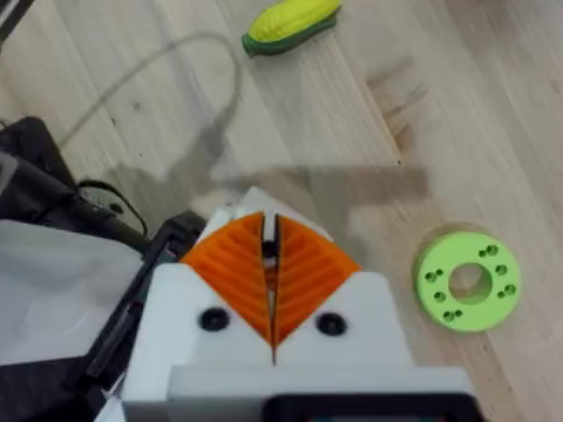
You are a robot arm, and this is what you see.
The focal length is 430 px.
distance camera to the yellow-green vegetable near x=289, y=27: 36.2 cm
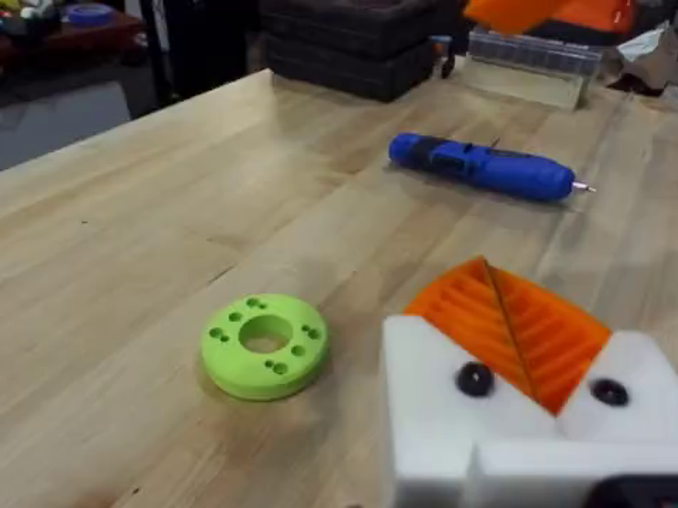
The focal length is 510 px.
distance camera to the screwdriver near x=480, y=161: 55.8 cm
